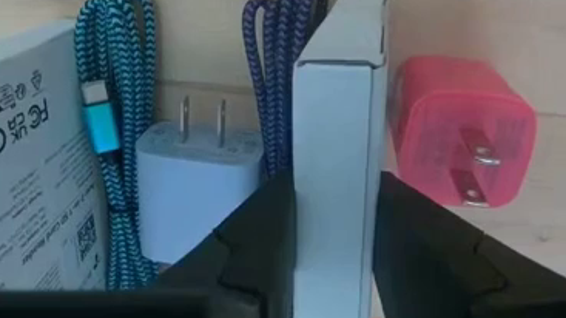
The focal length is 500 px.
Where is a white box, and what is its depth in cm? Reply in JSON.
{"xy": [341, 64], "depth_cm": 8.5}
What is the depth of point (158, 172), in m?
0.163
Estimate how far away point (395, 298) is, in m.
0.085
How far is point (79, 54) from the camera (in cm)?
16.6
